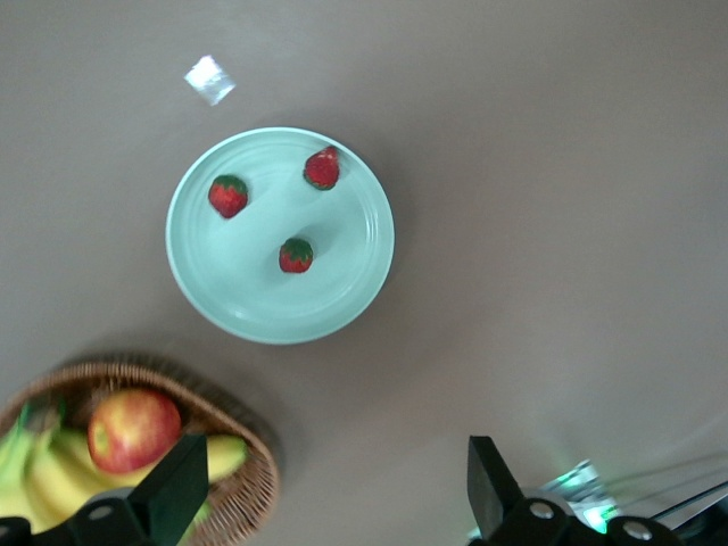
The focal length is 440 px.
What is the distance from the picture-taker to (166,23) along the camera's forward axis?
0.337 m

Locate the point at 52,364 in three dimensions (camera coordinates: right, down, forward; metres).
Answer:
(-0.300, 0.083, 0.416)

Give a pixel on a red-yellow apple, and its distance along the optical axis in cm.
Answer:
(133, 430), 38.2 cm

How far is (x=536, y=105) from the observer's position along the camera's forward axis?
1.347ft

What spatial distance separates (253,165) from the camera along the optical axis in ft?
1.246

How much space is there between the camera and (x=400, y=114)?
39.2cm

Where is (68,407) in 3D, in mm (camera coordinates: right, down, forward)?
(-285, 124, 416)

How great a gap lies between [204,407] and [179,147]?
0.243m

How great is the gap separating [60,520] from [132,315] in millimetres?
182

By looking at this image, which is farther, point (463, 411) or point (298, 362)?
point (463, 411)

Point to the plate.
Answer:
[246, 302]

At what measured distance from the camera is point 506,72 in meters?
0.395

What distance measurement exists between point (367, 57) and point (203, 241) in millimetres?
214

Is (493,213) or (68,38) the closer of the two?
(68,38)

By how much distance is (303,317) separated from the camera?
43.2 cm

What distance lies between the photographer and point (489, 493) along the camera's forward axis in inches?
4.83

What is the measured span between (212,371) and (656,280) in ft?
1.660

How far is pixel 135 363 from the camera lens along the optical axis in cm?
43.1

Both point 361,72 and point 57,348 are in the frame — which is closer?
point 361,72
